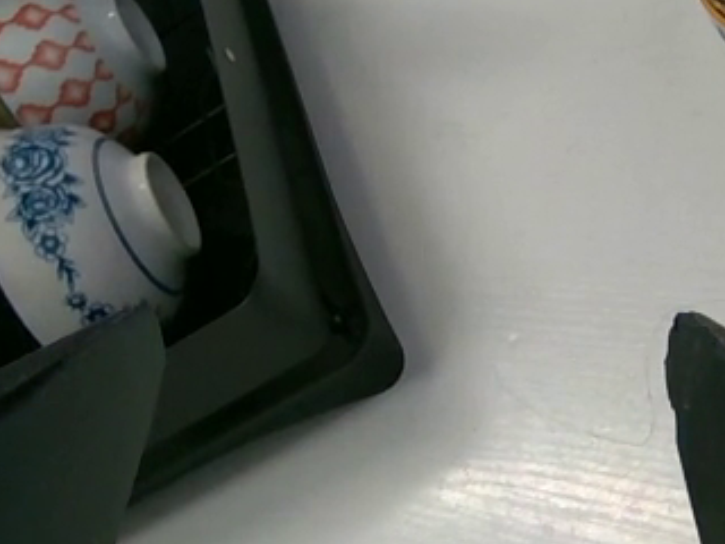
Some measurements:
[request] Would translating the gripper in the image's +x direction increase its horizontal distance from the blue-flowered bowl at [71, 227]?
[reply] yes
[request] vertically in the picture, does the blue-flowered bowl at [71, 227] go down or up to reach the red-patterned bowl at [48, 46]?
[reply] up
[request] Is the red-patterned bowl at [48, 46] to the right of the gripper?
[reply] no
